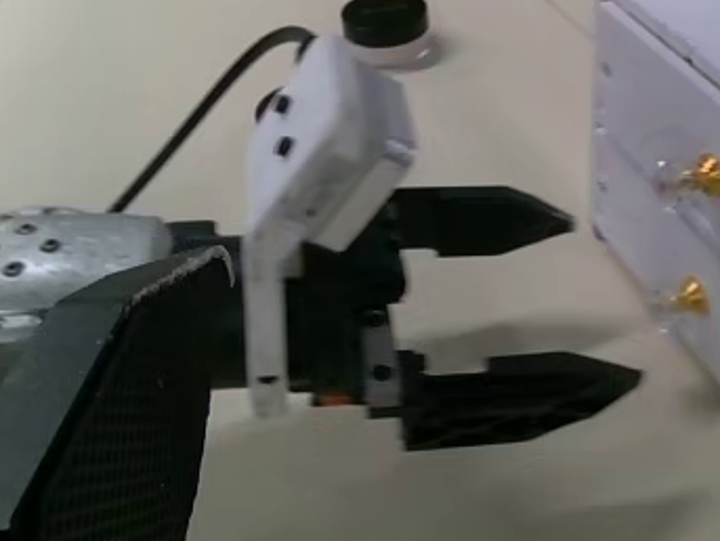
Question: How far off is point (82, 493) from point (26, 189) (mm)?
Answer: They're about 407 millimetres apart.

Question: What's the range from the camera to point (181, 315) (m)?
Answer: The depth is 0.090 metres.

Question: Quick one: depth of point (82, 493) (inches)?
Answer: Maybe 2.7 inches.

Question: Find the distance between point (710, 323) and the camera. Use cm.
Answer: Its depth is about 28.6 centimetres.

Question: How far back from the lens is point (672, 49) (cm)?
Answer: Close to 25.3 centimetres.

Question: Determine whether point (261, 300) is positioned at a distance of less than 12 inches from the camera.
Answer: yes

